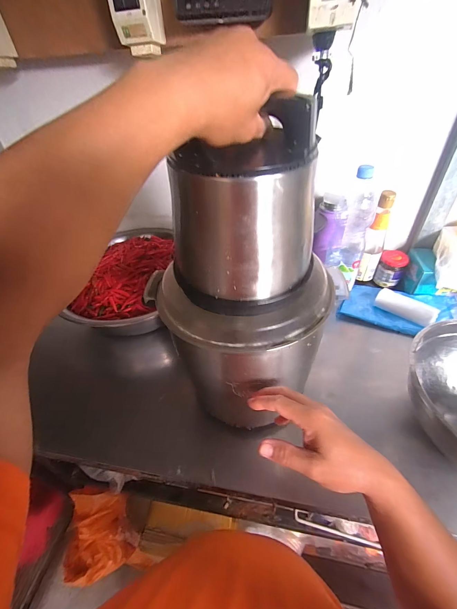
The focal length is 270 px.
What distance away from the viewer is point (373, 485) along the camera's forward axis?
10.92 inches

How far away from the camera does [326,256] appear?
2.320 ft

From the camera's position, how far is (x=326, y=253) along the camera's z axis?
704 millimetres

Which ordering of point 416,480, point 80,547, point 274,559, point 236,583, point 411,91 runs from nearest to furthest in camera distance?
point 236,583, point 274,559, point 416,480, point 411,91, point 80,547

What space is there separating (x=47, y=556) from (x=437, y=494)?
155.5 cm

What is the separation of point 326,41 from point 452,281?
2.328 ft

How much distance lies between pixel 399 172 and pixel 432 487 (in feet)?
2.330

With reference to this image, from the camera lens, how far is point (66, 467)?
2.676 ft

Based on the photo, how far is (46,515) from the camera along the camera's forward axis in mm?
1160

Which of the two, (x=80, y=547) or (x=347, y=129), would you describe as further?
(x=80, y=547)

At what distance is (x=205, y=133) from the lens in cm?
21.6

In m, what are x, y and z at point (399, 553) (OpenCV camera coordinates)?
(0.176, 0.256, 0.283)

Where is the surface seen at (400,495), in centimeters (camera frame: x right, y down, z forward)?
(17.4, 19.3, 27.8)

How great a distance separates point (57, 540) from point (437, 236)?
1.856 meters

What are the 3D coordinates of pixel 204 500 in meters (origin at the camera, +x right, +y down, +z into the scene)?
(-0.067, 0.560, 0.783)

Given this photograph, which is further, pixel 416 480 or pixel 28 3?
pixel 28 3

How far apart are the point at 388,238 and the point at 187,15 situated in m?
0.706

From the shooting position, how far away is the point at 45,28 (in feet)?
1.876

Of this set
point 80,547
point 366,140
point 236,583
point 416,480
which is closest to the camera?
point 236,583

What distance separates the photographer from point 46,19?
1.845 ft

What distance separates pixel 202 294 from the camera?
0.338 meters

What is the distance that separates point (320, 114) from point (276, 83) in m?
0.644

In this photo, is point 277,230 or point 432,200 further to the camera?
point 432,200
